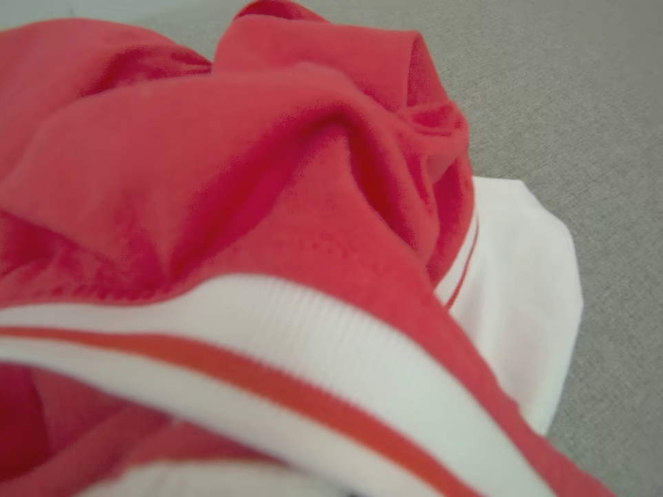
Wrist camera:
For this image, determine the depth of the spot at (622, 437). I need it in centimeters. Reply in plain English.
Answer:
The spot at (622, 437) has a depth from the camera of 10.7cm.
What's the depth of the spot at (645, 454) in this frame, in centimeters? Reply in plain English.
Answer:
Seen from the camera, the spot at (645, 454) lies at a depth of 10.5cm.
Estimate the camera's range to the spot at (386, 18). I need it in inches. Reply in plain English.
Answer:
The distance from the camera to the spot at (386, 18) is 8.3in.
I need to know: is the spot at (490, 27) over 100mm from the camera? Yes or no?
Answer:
yes
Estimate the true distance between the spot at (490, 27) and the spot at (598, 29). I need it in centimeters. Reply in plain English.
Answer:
The actual distance between the spot at (490, 27) and the spot at (598, 29) is close to 7.5cm.
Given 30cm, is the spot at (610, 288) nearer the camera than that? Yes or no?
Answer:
yes
